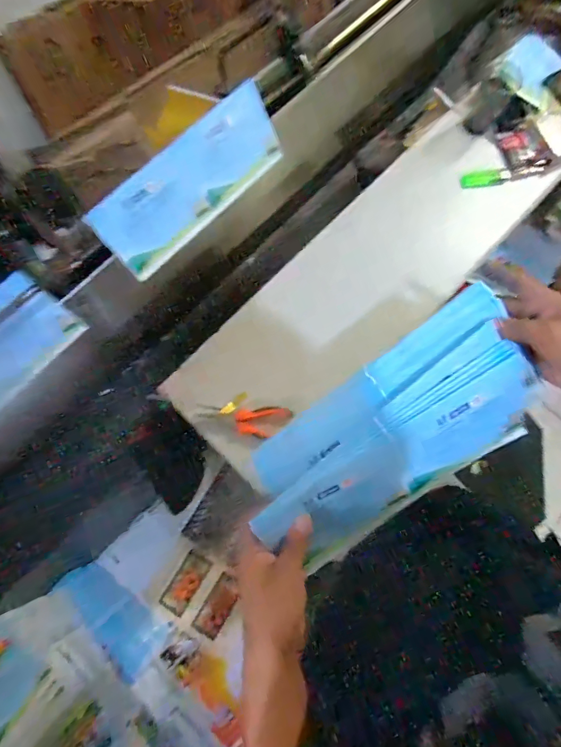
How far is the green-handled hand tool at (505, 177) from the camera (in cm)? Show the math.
Opposite edges: (459, 181), (543, 172)
Real size parallel to the image plane ≈ 15.7 cm
Size in pixels = sqrt((543 - 459)^2 + (181 - 172)^2) = 84 px
Focal length ≈ 400 px
Distance from the camera = focal length * real size / size in pixels = 400 * 15.7 / 84 = 74.8 cm
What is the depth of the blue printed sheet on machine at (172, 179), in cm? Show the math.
Opposite edges: (111, 250), (268, 115)
Real size parallel to the image plane ≈ 30.0 cm
Size in pixels = sqrt((268 - 111)^2 + (250 - 115)^2) = 207 px
Distance from the camera = focal length * real size / size in pixels = 400 * 30.0 / 207 = 58.0 cm
